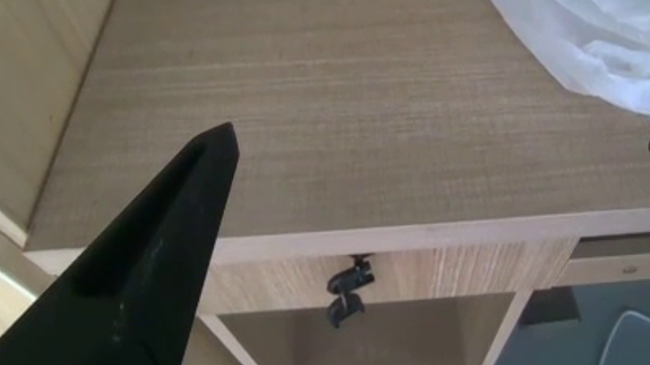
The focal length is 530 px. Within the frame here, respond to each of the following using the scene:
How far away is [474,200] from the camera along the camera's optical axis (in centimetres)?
27.6

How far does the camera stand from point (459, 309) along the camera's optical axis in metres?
0.787

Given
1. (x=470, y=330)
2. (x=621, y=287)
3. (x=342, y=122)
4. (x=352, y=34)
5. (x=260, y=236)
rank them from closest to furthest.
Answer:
(x=260, y=236) < (x=342, y=122) < (x=352, y=34) < (x=470, y=330) < (x=621, y=287)

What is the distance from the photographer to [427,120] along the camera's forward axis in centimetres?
30.7

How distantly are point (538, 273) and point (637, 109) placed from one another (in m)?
0.135

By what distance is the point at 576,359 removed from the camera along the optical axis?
0.843 meters

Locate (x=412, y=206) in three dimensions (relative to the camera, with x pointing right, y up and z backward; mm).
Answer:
(47, -13, -278)

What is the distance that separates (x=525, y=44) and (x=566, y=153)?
8.5 cm

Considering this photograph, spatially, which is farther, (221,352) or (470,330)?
(470,330)

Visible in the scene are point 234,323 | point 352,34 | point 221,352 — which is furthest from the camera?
point 221,352

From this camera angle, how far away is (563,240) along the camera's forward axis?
1.031ft

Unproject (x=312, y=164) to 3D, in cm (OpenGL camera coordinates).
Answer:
(-0.6, 1.0, -29.9)

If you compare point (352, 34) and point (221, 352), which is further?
point (221, 352)

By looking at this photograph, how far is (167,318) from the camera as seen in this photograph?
0.317 feet

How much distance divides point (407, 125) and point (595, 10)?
0.412ft

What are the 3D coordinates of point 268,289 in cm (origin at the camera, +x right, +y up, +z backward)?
(-3.7, -7.3, -37.1)

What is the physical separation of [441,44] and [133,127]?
0.647 feet

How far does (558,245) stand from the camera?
0.319m

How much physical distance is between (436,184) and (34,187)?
215 mm

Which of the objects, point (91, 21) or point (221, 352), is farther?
point (221, 352)

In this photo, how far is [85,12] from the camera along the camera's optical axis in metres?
0.360

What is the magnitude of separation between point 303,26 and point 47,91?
0.158 metres

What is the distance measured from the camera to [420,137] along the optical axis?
30.2 centimetres
